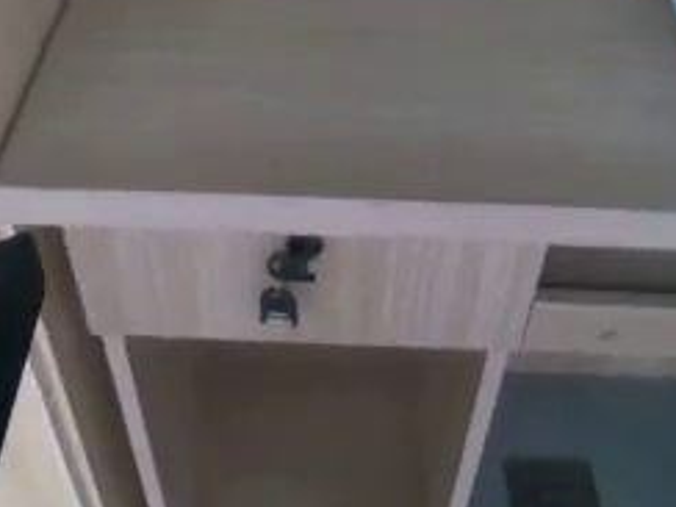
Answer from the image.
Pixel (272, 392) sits 105.4 centimeters from the camera.
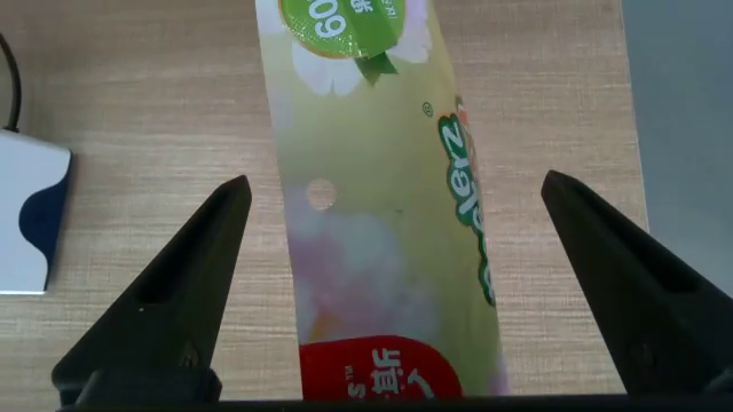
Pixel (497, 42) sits 25.7 centimeters from the camera.
